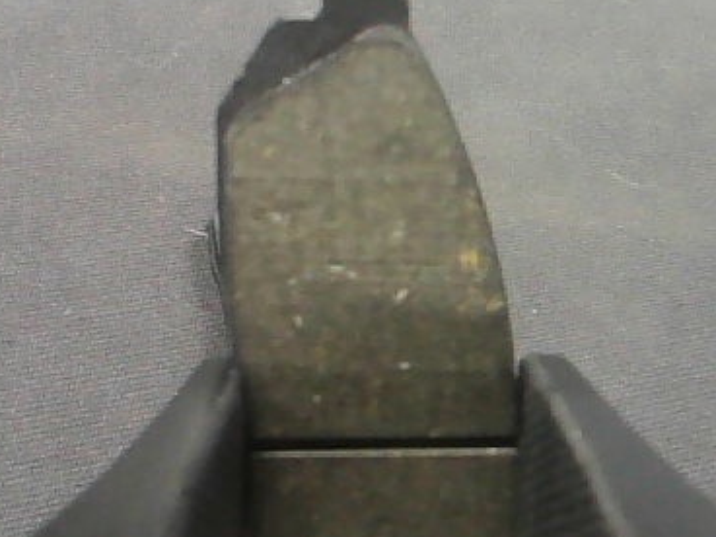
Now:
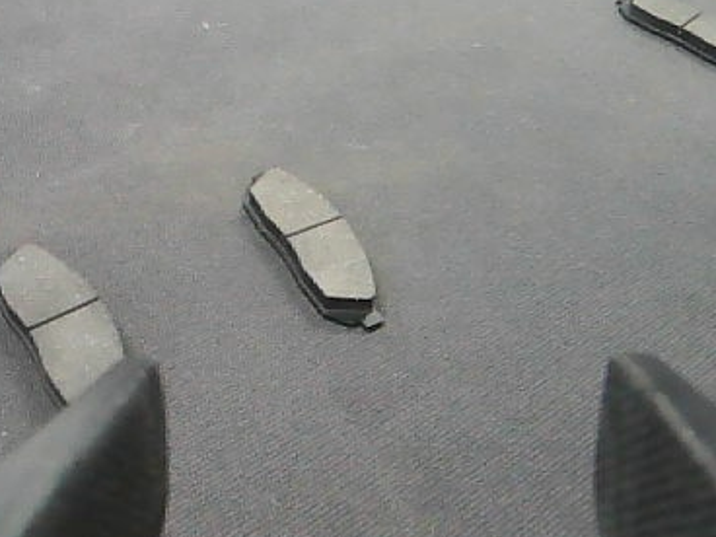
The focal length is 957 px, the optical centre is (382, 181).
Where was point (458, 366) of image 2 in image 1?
hidden
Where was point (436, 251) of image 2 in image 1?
[685, 340]
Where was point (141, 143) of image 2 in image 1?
hidden
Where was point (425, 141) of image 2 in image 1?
[707, 198]
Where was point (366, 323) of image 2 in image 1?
hidden
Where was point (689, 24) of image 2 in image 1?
out of view
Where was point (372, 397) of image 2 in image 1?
hidden
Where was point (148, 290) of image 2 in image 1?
hidden
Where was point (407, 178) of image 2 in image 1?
[674, 237]
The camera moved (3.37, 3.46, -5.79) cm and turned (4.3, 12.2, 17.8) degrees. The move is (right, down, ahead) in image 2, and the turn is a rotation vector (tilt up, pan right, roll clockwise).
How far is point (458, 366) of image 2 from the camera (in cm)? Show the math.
In image 1: hidden, so can't triangulate
Depth ≈ 43.6 cm
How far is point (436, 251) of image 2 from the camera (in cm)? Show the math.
In image 1: (685, 340)
Lens distortion: small
With the camera's turn undone = (685, 340) rotated by (-4.3, -12.2, -17.8) degrees = (520, 338)
Shift in y = 338 − 251 = 87 px
Pixels from centre = 338 − 181 = 157 px
Depth = (focal length × move down − pixels from centre × move ahead) / shift = (957 × 3.46 − 157 × (-5.79)) / 87 = (3311.22 − (-909.03)) / 87 = 4220.25 / 87 = 48.5 cm
